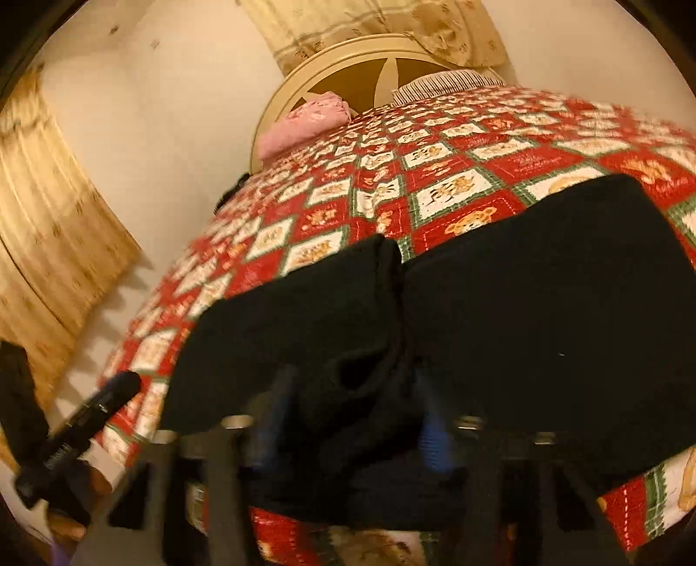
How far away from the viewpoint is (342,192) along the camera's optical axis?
1.291 feet

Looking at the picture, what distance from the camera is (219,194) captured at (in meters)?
1.919

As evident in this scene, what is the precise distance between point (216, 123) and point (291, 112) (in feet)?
2.307

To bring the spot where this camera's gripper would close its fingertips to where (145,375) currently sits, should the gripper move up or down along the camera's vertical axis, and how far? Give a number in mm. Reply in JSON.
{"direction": "down", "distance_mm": 72}

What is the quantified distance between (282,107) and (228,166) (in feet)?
2.136

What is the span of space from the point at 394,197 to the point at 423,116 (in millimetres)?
560

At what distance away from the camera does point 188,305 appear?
1.239 ft

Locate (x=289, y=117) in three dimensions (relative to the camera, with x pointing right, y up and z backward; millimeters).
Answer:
(-357, 1052, -1261)

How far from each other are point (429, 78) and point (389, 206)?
1.404 metres

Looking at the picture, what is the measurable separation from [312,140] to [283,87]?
0.623 m

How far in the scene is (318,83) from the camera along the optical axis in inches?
50.98

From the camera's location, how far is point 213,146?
1.649 meters

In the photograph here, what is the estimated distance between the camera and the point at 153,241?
1.396 m

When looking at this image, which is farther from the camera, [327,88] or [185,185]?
[185,185]

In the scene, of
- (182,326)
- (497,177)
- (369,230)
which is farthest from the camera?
(182,326)

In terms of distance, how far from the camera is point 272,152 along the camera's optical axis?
1293 millimetres

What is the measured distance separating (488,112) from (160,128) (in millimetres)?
2376

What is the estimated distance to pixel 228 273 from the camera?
0.377 metres

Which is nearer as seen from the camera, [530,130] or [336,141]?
[530,130]

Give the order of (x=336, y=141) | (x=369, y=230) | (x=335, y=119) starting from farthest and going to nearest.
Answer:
(x=335, y=119) → (x=336, y=141) → (x=369, y=230)

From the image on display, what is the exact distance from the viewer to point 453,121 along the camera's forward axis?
0.473 metres

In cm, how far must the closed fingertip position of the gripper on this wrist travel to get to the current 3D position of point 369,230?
17.7

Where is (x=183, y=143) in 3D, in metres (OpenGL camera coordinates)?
(-1.394, 1.297, -1.617)

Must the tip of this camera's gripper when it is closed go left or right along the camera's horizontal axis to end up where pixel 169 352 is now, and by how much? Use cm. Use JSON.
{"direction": "left", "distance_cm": 24.7}

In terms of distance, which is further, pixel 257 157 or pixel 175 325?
pixel 257 157

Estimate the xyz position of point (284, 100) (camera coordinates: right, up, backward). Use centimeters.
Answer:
(-44.9, 133.7, -139.1)

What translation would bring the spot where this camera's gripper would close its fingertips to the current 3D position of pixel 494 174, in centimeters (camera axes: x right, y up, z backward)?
(13.2, 15.2, -7.4)
